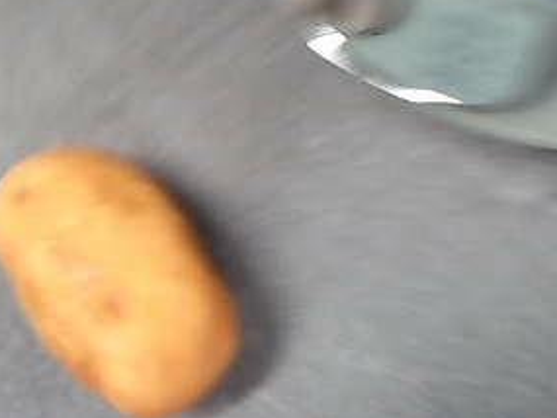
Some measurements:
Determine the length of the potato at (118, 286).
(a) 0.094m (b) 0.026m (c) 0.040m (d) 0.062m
a
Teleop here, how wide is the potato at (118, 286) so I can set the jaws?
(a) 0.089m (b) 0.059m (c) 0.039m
b
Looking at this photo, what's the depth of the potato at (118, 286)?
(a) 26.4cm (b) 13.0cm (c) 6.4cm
a
